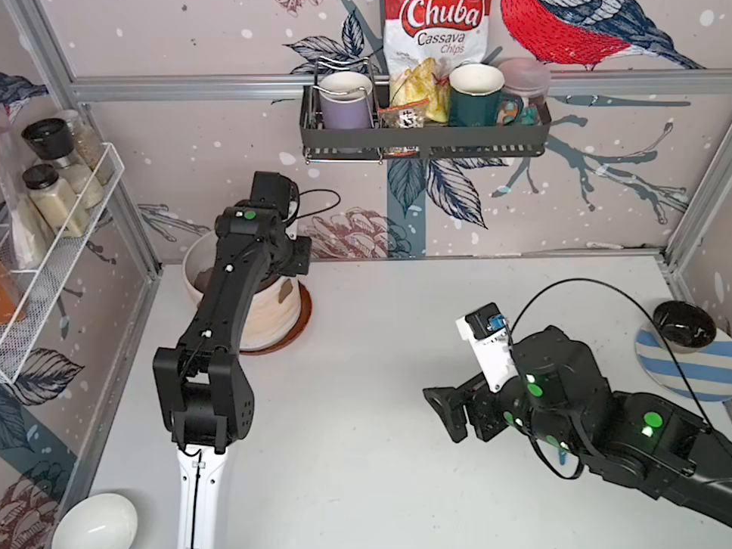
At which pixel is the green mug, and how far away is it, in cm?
(476, 91), 81.1 cm
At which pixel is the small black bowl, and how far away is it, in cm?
(686, 324), 106.9 cm
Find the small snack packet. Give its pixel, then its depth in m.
(410, 117), 0.860 m
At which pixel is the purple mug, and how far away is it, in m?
(345, 98), 0.814 m
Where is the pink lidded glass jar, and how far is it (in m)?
(526, 79), 0.861 m
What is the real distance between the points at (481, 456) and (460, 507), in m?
0.10
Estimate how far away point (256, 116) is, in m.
1.03
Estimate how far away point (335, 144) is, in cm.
90.8
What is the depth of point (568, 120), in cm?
106.1
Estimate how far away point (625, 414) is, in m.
0.51
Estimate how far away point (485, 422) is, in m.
0.62
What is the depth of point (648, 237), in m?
1.26
